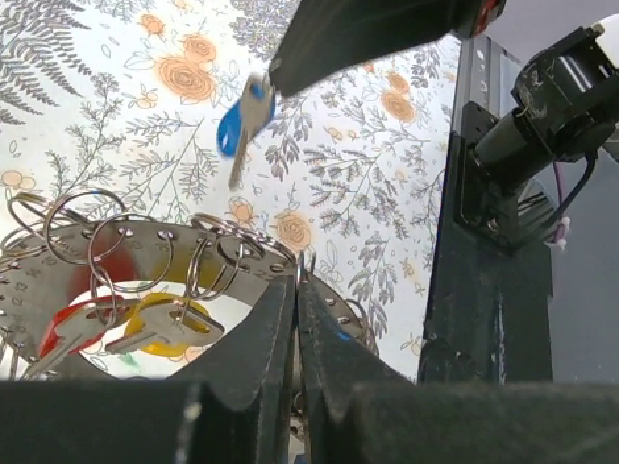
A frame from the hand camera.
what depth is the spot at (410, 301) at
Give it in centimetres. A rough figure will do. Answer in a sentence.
The distance from the camera to the spot at (410, 301) is 37 cm.
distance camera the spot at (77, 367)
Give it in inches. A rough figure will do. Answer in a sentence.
The spot at (77, 367) is at a depth of 7 in.
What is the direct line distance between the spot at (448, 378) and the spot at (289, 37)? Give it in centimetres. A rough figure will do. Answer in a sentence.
The Euclidean distance from the spot at (448, 378) to the spot at (289, 37) measures 25 cm.
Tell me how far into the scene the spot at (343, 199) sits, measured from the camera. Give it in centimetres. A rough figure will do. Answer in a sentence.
In camera coordinates, the spot at (343, 199) has a depth of 40 cm.
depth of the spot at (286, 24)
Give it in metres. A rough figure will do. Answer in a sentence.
From the viewpoint of this photo, the spot at (286, 24) is 0.49 m away.
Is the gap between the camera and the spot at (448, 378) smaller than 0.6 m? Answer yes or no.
Yes
